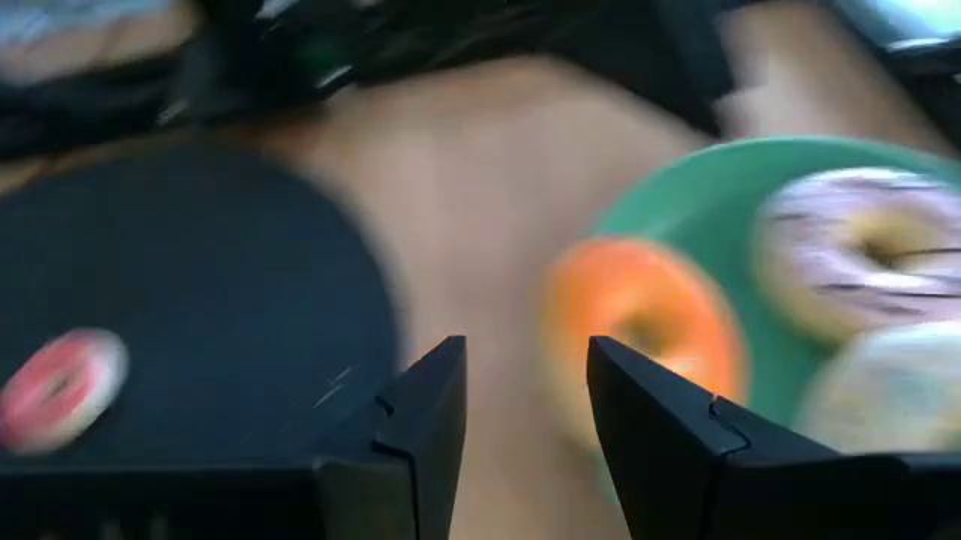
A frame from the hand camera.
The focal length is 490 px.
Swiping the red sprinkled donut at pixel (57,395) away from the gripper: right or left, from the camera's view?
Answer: left
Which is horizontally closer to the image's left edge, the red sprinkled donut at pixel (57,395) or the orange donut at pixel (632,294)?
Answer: the red sprinkled donut
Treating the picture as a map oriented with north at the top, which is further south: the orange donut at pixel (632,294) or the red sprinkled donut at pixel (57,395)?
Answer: the red sprinkled donut
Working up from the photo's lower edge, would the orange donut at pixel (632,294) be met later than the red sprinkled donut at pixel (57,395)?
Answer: yes
